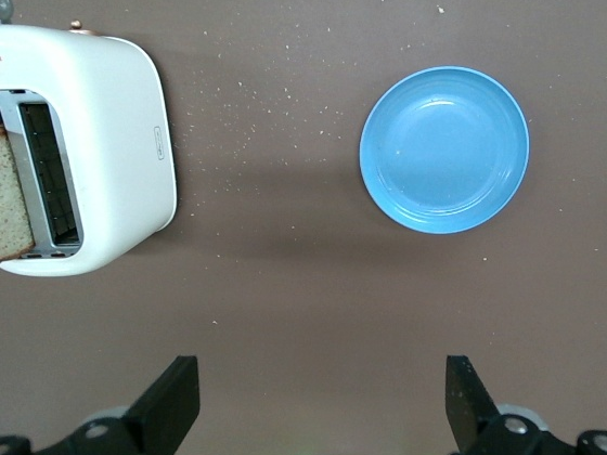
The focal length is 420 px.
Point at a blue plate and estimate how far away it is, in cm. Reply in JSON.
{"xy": [444, 152], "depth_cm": 50.9}
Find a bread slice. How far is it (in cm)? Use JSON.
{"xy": [15, 229], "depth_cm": 36.3}
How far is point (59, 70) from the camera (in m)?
0.338
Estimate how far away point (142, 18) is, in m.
0.476
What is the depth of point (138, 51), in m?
0.459
